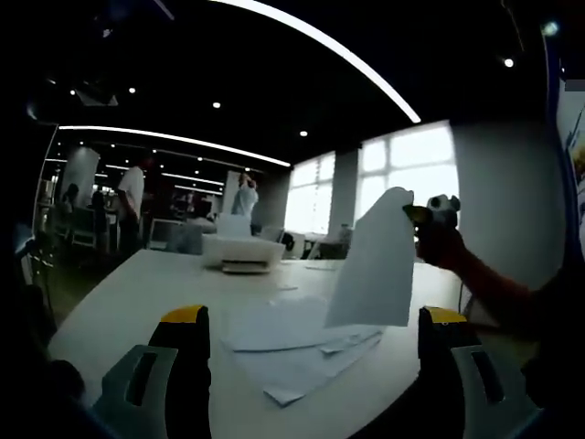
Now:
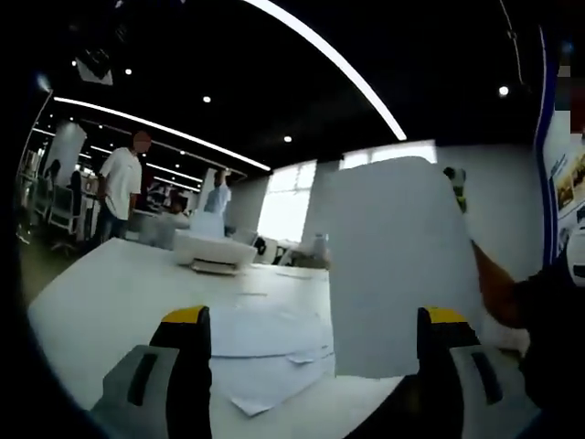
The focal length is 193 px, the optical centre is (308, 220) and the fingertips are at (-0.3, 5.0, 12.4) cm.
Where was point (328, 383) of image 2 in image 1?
[359, 370]
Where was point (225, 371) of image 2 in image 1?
[256, 364]
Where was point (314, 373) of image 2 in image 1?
[345, 361]
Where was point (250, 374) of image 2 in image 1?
[282, 365]
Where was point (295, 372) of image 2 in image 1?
[326, 361]
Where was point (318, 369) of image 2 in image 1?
[349, 358]
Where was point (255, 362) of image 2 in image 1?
[286, 354]
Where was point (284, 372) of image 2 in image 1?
[315, 362]
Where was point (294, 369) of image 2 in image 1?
[325, 359]
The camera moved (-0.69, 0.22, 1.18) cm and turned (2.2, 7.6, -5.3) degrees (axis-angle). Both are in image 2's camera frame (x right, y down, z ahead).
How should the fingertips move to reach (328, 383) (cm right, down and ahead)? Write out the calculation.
In image 1: (359, 370)
Lens distortion: too large to triangulate
Depth by eye ≈ 23.3 cm
Right of the camera ≈ 3.3 cm
Down from the camera ≈ 27.1 cm
From the fingertips = (right, down, depth) - fingertips = (3.3, 27.1, 23.3) - (-0.3, 5.0, 12.4) = (3.6, 22.1, 10.9) cm
Is that point where the fingertips would close? no
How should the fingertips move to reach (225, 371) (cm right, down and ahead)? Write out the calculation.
In image 1: (256, 364)
Lens distortion: too large to triangulate
Depth by eye ≈ 21.0 cm
Right of the camera ≈ -13.1 cm
Down from the camera ≈ 23.7 cm
From the fingertips = (right, down, depth) - fingertips = (-13.1, 23.7, 21.0) - (-0.3, 5.0, 12.4) = (-12.8, 18.7, 8.6) cm
Is that point where the fingertips would close? no
